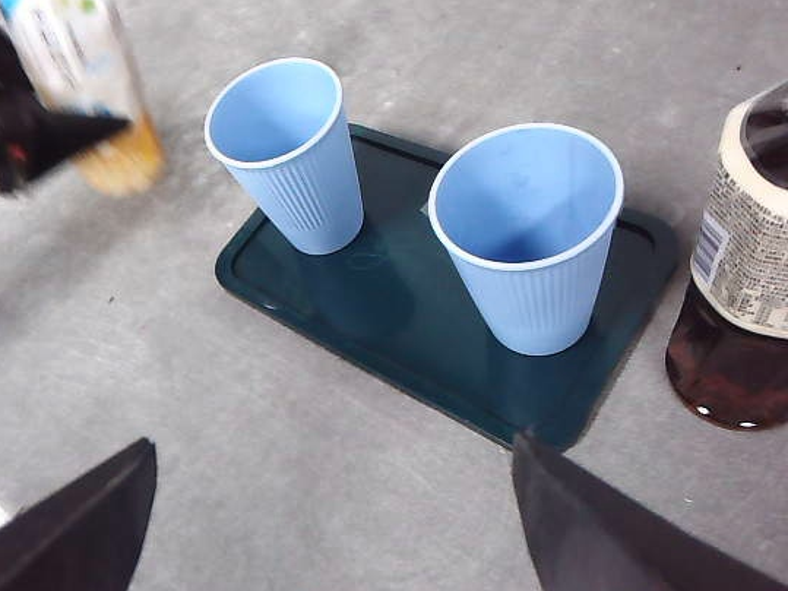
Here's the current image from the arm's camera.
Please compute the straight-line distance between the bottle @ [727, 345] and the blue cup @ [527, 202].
As the crow flies, the bottle @ [727, 345] to the blue cup @ [527, 202] is 12.4 cm.
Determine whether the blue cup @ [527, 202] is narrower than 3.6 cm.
nope
